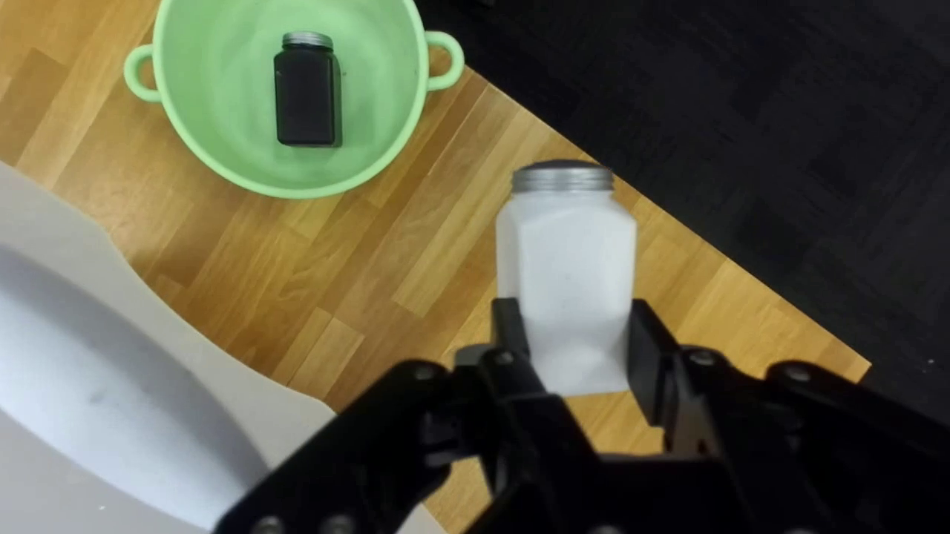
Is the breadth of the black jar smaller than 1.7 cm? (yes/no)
No
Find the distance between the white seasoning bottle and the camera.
Its depth is about 15.3 cm.
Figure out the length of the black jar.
close to 6.9 cm
